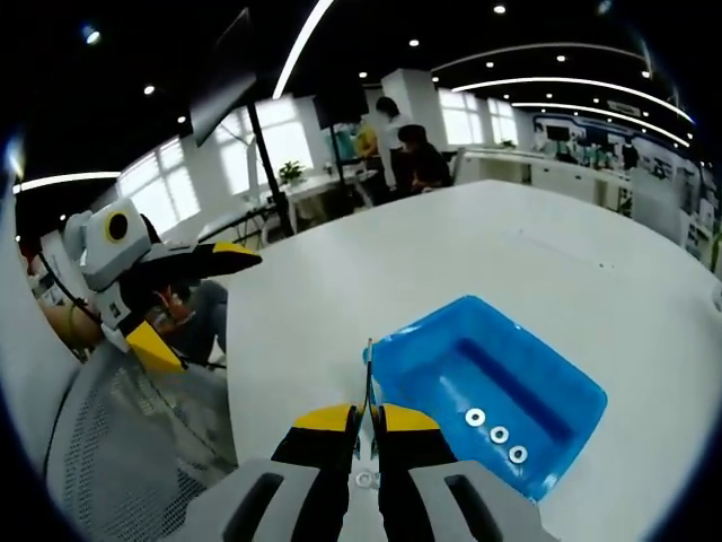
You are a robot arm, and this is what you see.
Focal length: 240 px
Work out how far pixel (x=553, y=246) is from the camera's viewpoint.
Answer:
I'd estimate 356 millimeters.
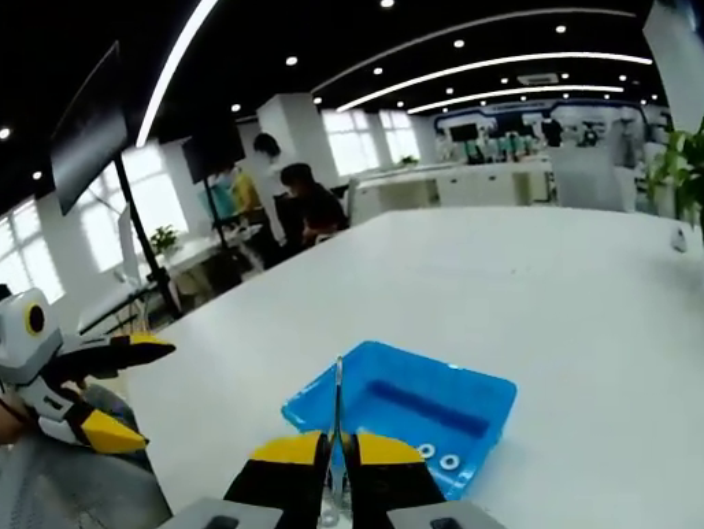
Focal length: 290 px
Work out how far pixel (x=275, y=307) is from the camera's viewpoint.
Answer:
I'd estimate 586 millimeters.
